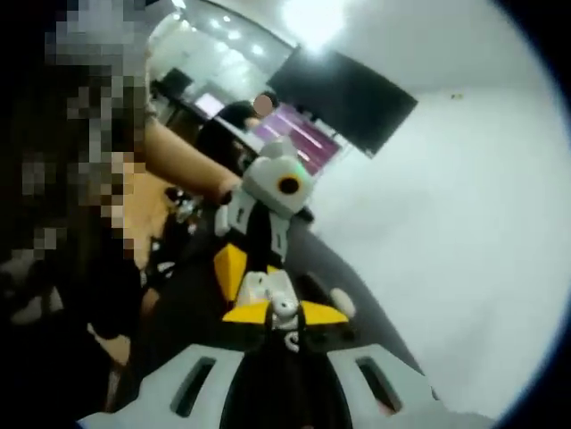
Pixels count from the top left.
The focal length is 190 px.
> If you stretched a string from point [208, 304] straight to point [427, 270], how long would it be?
30.3 inches
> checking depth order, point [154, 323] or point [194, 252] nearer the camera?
point [154, 323]
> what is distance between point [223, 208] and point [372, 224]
38.0 inches
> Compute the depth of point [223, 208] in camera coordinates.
7.4 inches
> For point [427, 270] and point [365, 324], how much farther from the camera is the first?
8.7 inches
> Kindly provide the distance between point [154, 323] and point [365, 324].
16.0 inches
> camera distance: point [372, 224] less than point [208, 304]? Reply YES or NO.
NO
